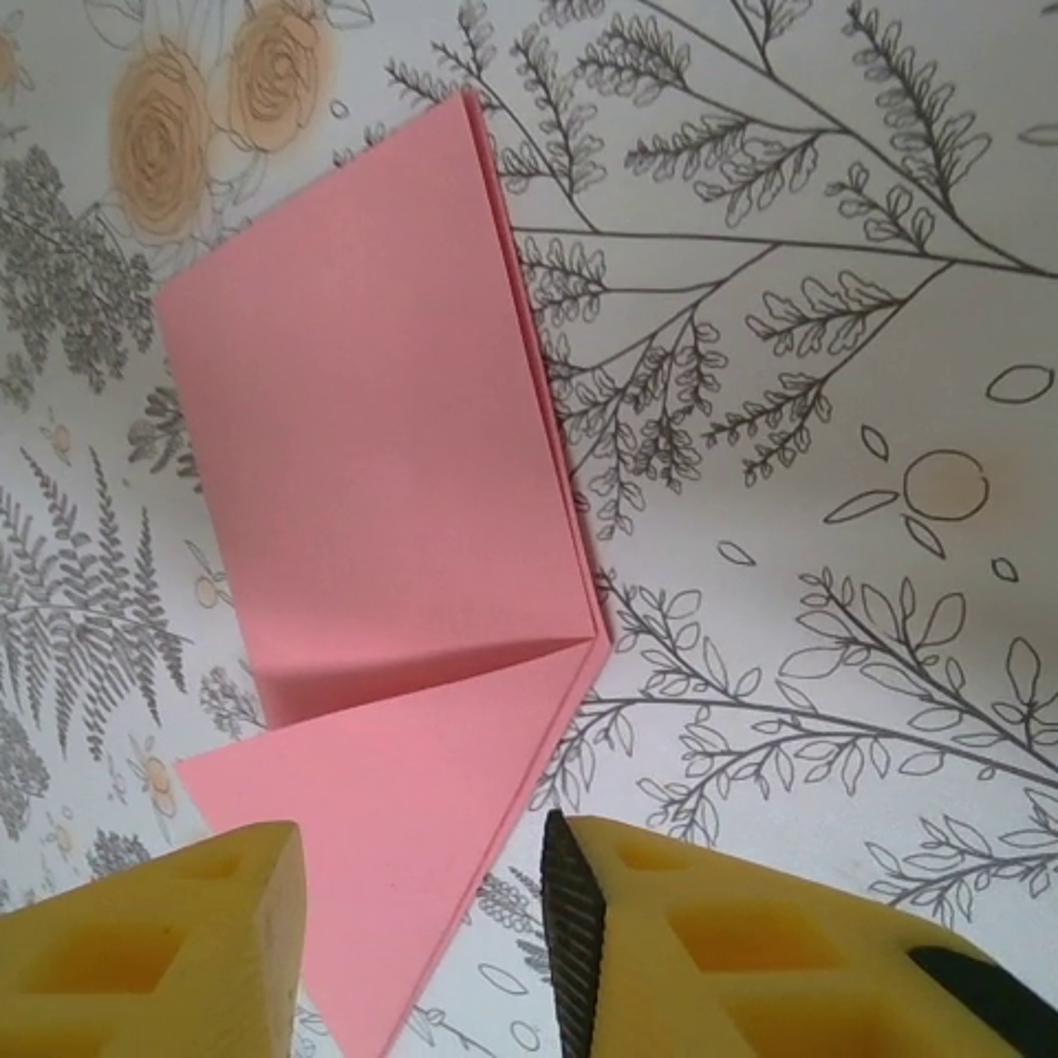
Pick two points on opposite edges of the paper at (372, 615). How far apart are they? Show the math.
Real span: about 15.2 cm
Endpoints: (275, 210), (449, 936)
Span in pixels = sqrt((449 - 275)^2 + (936 - 210)^2) = 747 px
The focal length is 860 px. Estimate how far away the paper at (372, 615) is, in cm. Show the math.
Distance from the camera = focal length * real span / span in pixels = 860 * 15.2 / 747 = 17.5 cm
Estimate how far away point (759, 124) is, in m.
0.11
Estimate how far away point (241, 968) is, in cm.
6.2
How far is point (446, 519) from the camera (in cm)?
15.7
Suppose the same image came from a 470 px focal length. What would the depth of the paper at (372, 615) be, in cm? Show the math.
Distance from the camera = focal length * real span / span in pixels = 470 * 15.2 / 747 = 9.6 cm
